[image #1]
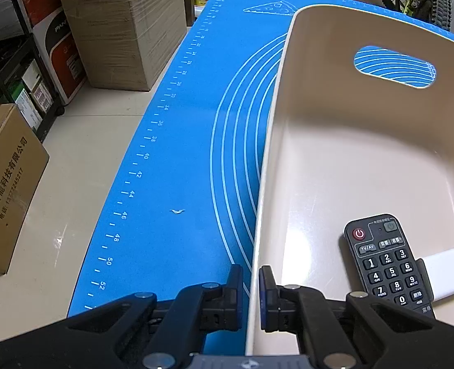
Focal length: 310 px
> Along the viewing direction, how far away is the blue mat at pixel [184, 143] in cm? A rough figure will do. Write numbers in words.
Twenty-eight centimetres
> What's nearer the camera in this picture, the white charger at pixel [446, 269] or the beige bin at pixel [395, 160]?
The white charger
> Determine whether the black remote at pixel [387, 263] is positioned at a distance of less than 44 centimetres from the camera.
Yes
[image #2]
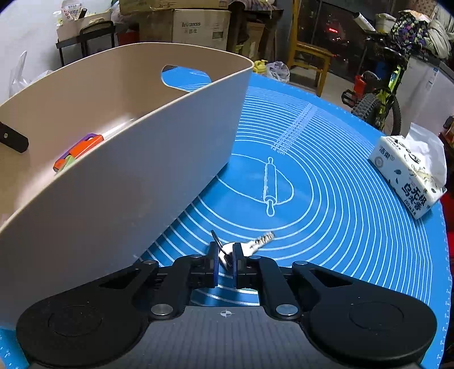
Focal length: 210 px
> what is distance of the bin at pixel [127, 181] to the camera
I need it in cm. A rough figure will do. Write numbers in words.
Nine centimetres
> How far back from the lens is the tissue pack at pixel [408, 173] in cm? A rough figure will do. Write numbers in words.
Twenty-two centimetres
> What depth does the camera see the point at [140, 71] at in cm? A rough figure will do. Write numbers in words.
Twenty-three centimetres
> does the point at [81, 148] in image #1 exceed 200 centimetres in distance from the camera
No
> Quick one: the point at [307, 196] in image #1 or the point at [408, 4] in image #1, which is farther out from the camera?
The point at [408, 4] in image #1
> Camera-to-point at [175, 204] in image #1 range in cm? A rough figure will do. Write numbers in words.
Twenty-five centimetres
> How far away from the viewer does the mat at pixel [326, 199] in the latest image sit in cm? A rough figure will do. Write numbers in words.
Twenty-three centimetres
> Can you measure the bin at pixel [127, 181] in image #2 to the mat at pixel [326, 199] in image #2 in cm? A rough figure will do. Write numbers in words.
Twenty-one centimetres
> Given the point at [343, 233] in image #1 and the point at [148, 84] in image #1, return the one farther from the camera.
The point at [148, 84] in image #1
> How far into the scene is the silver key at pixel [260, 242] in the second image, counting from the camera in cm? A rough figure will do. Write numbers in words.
Eighteen centimetres
